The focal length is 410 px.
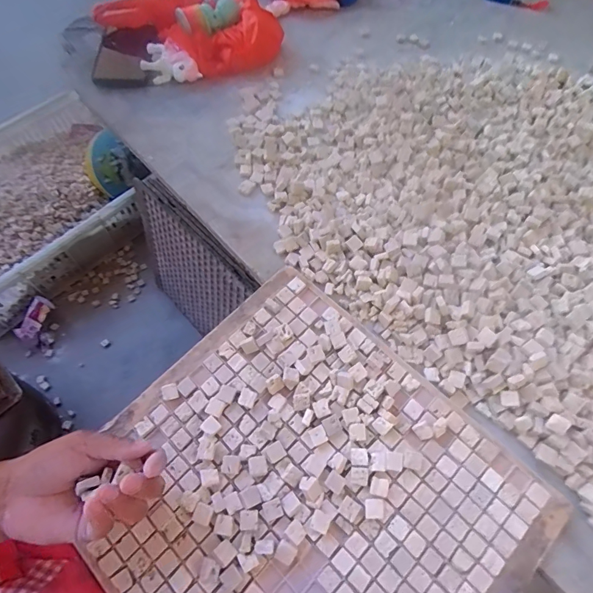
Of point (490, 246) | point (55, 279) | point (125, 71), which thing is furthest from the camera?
point (55, 279)

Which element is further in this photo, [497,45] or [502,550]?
[497,45]

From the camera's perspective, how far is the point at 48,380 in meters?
0.86

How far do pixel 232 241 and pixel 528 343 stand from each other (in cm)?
33.8

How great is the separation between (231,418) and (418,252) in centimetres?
26.7

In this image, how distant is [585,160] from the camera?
0.54 metres

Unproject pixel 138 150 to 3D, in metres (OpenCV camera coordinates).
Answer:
(-0.212, -0.195, 0.543)

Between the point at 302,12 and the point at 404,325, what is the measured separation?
0.60 m

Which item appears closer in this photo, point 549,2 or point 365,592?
point 365,592

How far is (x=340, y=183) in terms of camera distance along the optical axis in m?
0.52

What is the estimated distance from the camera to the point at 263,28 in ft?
1.94

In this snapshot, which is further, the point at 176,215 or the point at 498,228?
the point at 176,215

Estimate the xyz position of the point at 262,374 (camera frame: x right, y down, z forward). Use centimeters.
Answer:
(-3.4, 7.9, 41.1)

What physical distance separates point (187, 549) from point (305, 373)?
0.18m

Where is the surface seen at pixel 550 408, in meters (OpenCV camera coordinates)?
(0.231, 0.102, 0.369)

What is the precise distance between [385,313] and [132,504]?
0.29 meters

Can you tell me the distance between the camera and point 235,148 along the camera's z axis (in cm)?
53.6

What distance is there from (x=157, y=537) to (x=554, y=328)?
1.394ft

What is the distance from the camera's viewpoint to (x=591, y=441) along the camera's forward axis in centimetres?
36.4

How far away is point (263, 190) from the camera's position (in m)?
0.52

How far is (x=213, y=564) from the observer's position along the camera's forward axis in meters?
0.34

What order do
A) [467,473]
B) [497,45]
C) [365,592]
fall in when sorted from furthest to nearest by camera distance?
[497,45]
[467,473]
[365,592]

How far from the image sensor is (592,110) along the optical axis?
0.56m
